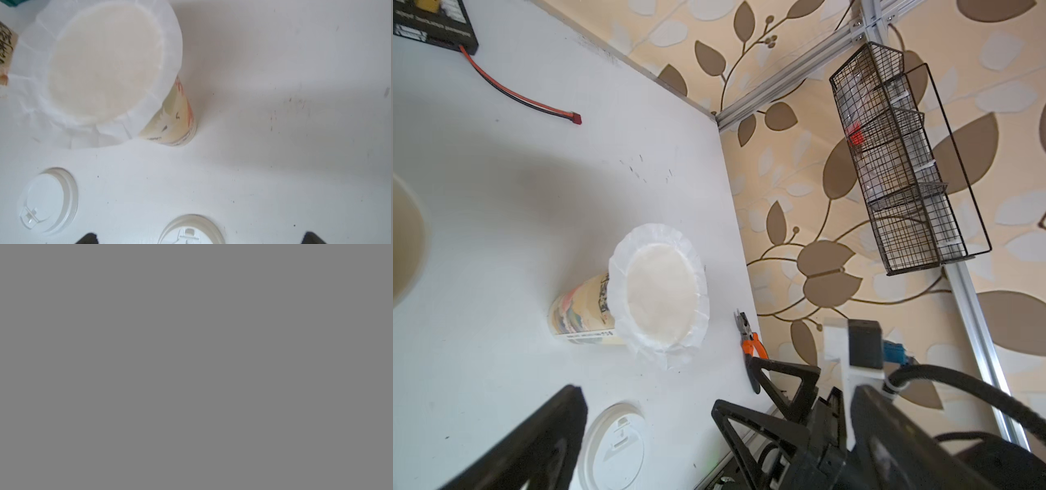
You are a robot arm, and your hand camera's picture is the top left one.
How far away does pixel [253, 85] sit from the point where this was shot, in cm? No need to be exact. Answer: 30 cm.
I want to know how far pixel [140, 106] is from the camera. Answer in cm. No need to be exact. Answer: 13 cm.
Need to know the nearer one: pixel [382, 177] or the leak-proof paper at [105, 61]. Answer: The leak-proof paper at [105, 61].
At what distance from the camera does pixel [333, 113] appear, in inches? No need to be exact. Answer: 11 in.
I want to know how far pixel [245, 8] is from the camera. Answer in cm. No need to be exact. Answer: 34 cm.
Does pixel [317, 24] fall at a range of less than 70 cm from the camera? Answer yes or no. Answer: Yes.
